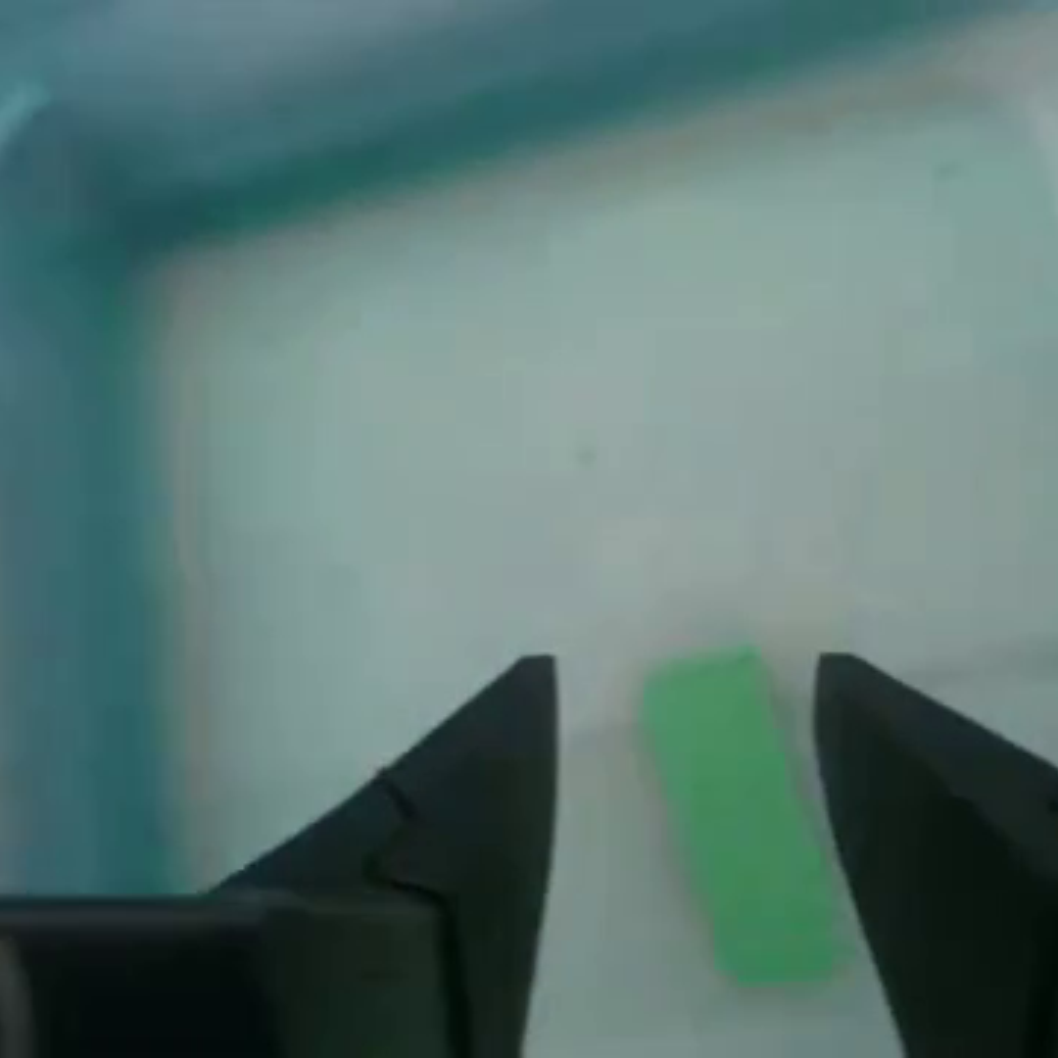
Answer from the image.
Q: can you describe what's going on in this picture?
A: two dark gripper jaws reach in from the bottom of the view, with a green rectangular block between them. the block is on a pale surface, and there's a blurry blue-teal border along the left and top. the whole image is fairly soft and out of focus.
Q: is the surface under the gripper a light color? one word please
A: yes
Q: Estimate the actual length of the green eraser at pixel x=736, y=815.
A: 5.3cm
Q: How wide do my fingers need to spread to hold the green eraser at pixel x=736, y=815?
A: 2.2cm
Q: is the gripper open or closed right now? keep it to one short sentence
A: the gripper is open.
